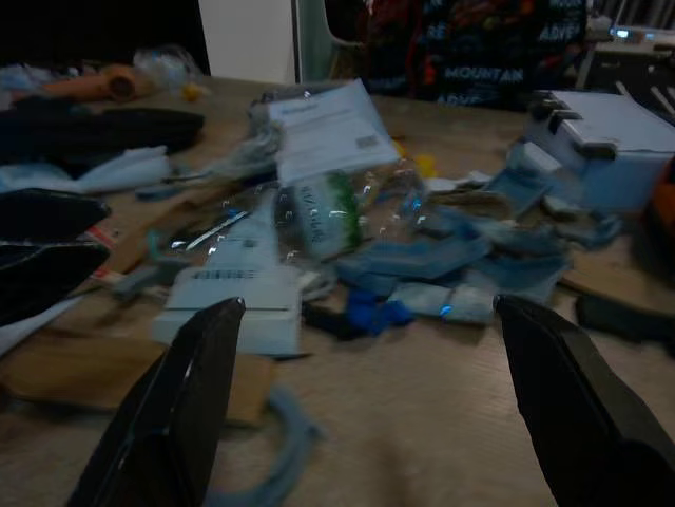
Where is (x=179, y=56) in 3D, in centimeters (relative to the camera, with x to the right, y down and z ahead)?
(-23.9, -29.6, 64.6)

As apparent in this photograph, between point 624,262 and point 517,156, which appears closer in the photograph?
point 624,262

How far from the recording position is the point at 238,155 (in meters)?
0.354

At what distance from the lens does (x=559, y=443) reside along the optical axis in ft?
0.251

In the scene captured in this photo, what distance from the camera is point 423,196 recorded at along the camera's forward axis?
1.009ft

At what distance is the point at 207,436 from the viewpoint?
0.079 m

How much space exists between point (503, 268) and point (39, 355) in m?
0.282

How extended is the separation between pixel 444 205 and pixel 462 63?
1.552 feet

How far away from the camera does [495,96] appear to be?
700 millimetres

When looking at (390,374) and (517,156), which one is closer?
(390,374)

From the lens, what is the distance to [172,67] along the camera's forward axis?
0.628 meters

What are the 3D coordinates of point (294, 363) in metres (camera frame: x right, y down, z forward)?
(-0.024, 0.062, 0.239)

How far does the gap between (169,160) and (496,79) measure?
536mm

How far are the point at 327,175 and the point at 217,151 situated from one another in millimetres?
211

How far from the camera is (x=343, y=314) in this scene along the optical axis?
0.263 metres

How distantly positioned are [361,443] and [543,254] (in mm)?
171

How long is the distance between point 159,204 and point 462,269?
0.845ft

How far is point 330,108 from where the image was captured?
40.8cm

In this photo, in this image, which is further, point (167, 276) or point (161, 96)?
point (161, 96)

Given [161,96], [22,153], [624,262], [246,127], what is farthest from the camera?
[161,96]

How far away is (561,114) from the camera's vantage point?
41.1 cm

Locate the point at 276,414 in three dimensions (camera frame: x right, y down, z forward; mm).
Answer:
(-30, 80, 213)

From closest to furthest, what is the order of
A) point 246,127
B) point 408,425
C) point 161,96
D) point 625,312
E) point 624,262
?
point 408,425, point 625,312, point 624,262, point 246,127, point 161,96
